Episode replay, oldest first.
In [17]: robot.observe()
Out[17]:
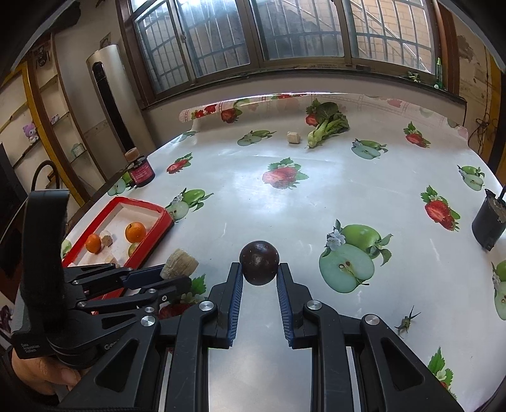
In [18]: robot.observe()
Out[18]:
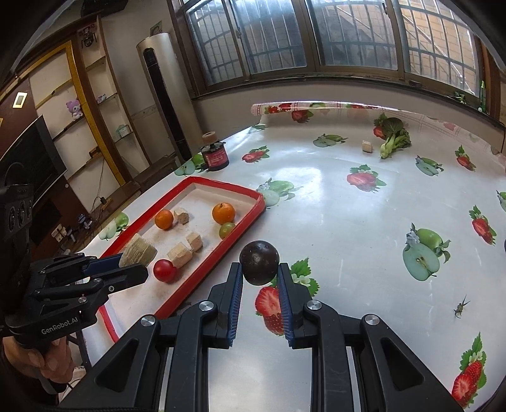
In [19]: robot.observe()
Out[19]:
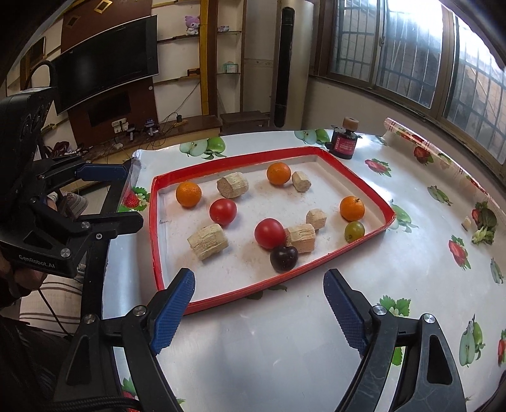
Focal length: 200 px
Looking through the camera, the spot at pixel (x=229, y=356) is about 0.133 m away.
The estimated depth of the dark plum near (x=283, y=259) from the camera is 0.181 m.
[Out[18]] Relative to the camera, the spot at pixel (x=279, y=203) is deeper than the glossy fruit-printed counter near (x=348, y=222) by 0.062 m.
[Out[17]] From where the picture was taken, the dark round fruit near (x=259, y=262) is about 0.113 m away.
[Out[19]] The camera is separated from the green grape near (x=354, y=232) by 0.210 m.
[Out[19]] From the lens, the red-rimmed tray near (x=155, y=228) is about 0.200 m away.
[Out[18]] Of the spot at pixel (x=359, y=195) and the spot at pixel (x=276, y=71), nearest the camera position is the spot at pixel (x=359, y=195).
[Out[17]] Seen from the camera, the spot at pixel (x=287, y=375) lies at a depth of 0.121 m.
